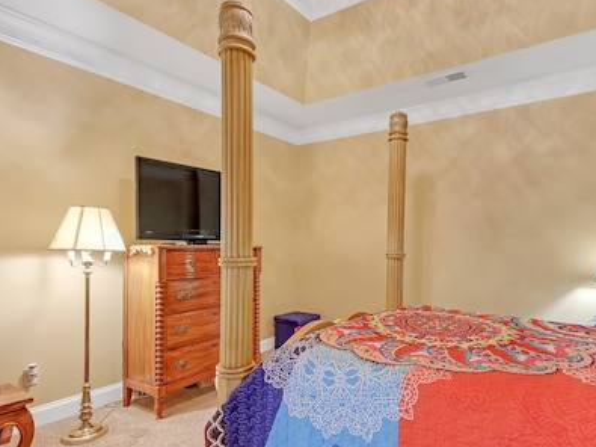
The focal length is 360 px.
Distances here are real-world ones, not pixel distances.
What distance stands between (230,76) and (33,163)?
5.90 feet

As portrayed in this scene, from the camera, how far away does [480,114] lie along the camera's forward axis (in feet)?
10.4

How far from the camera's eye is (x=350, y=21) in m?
3.18

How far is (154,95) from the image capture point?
130 inches

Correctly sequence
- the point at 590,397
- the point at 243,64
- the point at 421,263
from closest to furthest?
the point at 590,397
the point at 243,64
the point at 421,263

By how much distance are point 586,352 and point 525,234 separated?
74.7 inches

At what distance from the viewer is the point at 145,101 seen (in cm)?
324

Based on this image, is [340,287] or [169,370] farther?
[340,287]

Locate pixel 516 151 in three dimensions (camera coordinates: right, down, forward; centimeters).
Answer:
(199, -65, 296)

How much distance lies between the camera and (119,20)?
8.57 feet

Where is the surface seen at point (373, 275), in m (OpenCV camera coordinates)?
(0.87, 0.58, 3.86)

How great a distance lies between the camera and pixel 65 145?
284 centimetres

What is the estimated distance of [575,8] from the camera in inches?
85.2

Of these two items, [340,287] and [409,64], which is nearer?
[409,64]

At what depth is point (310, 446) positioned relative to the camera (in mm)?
1230

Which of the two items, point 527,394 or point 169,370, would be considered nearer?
point 527,394

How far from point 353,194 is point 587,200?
2265 millimetres

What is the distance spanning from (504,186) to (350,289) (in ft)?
6.43

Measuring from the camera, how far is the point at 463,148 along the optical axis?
327 centimetres

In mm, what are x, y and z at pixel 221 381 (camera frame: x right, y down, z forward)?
(-298, 663, 1557)

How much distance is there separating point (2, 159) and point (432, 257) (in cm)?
334

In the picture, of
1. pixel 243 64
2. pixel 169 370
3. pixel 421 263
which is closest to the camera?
pixel 243 64

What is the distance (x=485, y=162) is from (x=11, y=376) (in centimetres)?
390
